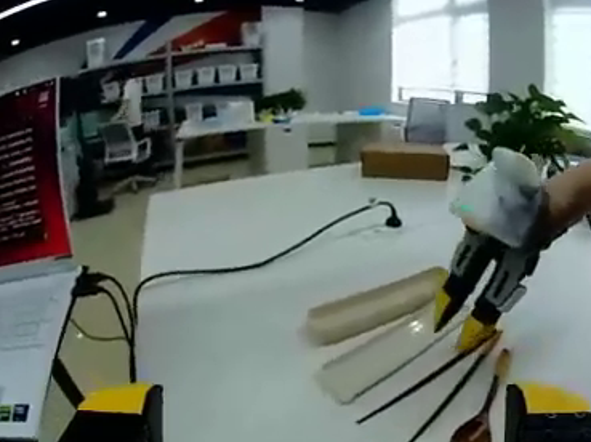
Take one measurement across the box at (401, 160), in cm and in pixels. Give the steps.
Physical size ≈ 30.4 cm
Endpoints: (360, 159), (448, 162)
Apparent size = √((448 - 360)² + (162 - 159)²) = 88 px
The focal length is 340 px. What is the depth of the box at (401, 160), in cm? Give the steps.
Depth = focal length × physical size / apparent size = 340 × 30.4 / 88 = 117.5 cm
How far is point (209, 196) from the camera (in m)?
0.977
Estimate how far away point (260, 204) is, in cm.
89.9
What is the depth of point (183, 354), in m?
0.377
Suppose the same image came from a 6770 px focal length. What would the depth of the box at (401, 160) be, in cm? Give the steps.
Depth = focal length × physical size / apparent size = 6770 × 30.4 / 88 = 2338.7 cm
